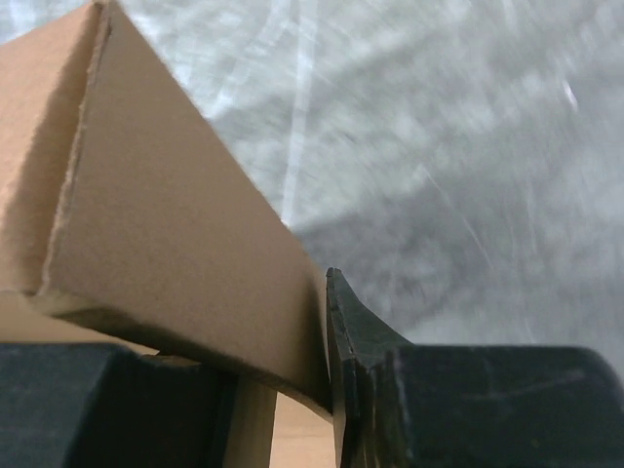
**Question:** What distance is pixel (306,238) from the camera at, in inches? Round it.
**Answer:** 10

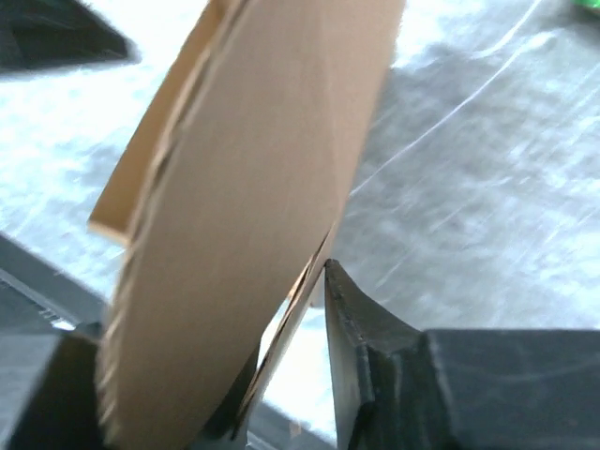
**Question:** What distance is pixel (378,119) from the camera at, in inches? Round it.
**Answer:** 14

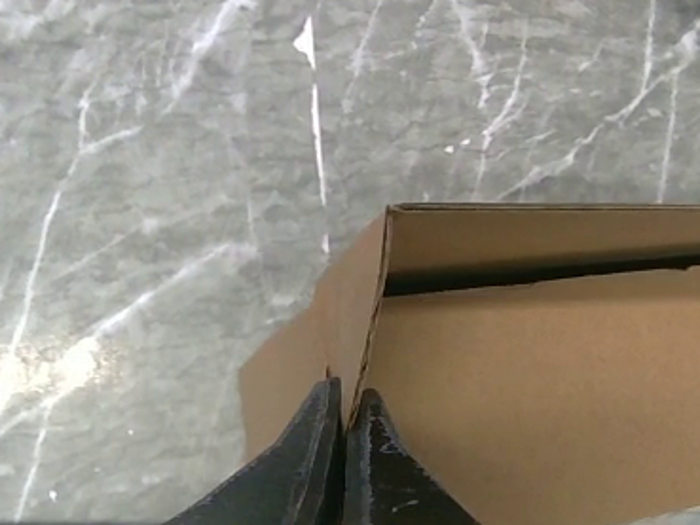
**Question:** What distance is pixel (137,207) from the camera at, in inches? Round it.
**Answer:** 14

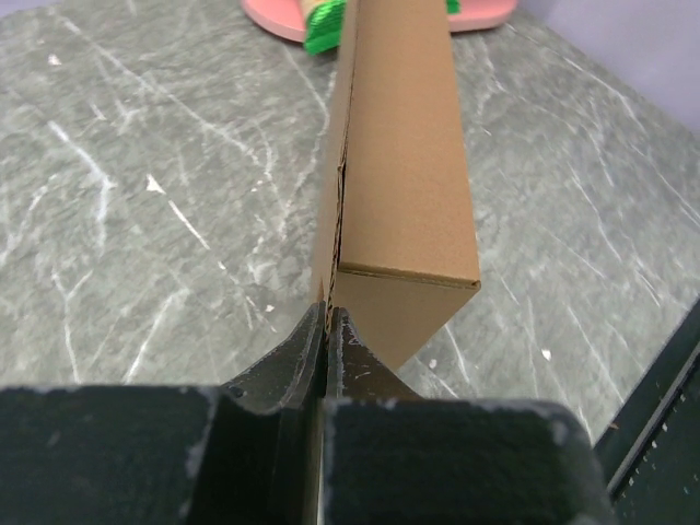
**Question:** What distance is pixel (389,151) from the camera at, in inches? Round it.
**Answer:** 8

